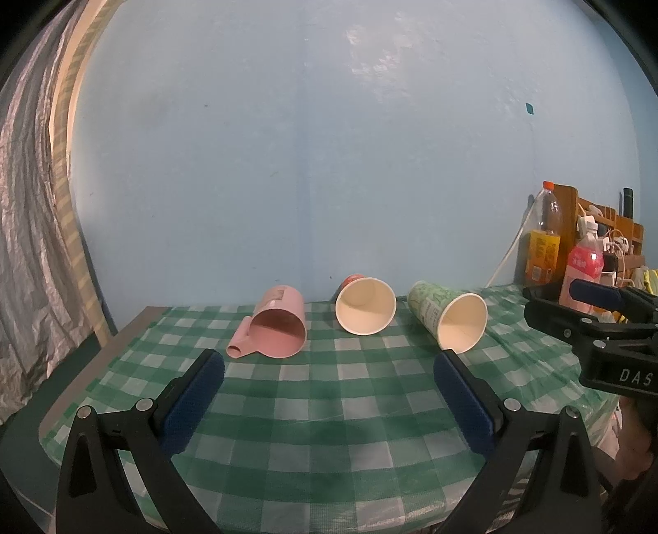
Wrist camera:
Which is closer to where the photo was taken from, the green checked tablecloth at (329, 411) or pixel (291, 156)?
green checked tablecloth at (329, 411)
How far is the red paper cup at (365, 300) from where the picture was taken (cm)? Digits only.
38.9
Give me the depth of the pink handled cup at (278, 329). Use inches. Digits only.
14.7
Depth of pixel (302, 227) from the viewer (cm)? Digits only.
43.7
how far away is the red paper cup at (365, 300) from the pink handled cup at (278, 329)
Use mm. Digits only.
141
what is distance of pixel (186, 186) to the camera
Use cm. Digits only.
38.9
